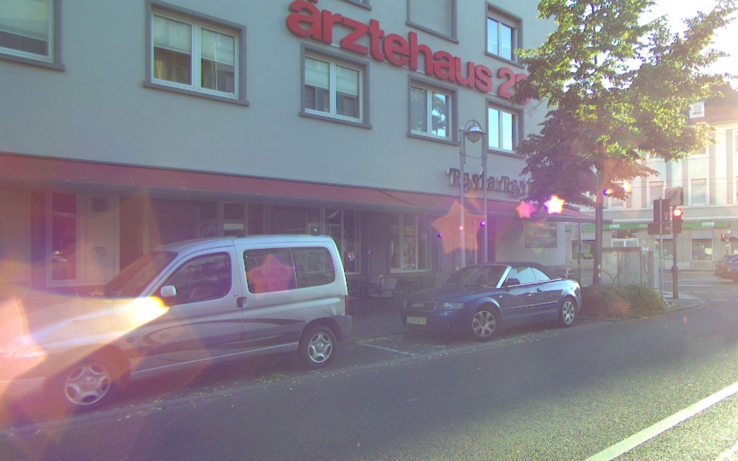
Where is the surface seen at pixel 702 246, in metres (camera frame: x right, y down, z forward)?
(26.40, 1.21, 36.24)

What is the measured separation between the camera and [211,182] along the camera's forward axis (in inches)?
348

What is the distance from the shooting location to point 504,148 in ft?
53.5

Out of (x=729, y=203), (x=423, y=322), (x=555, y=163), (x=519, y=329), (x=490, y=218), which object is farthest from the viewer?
(x=729, y=203)

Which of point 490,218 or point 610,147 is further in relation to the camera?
point 490,218

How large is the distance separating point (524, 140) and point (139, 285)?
1130 cm

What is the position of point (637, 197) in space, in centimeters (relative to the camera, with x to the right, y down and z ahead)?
(2248, -266, 3862)

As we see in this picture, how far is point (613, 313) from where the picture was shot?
35.2 ft

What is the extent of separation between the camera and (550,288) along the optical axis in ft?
31.1

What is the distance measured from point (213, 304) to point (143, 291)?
2.48 ft

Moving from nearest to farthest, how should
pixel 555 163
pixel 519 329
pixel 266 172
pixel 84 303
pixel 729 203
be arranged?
pixel 84 303 < pixel 519 329 < pixel 266 172 < pixel 555 163 < pixel 729 203

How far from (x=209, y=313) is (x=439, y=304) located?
159 inches

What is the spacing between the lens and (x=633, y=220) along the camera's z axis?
3826 centimetres

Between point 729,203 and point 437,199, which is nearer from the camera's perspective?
point 437,199

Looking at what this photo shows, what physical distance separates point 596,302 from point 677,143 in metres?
4.00

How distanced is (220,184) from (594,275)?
10019 mm

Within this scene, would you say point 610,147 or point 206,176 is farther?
point 610,147

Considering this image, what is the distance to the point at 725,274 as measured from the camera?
21.7 m

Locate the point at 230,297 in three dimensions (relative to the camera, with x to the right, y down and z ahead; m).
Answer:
(-1.64, 0.77, 5.66)

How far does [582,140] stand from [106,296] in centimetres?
1209

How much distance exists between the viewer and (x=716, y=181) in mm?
35883

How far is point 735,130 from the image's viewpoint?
117ft

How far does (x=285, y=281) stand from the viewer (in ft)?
20.1
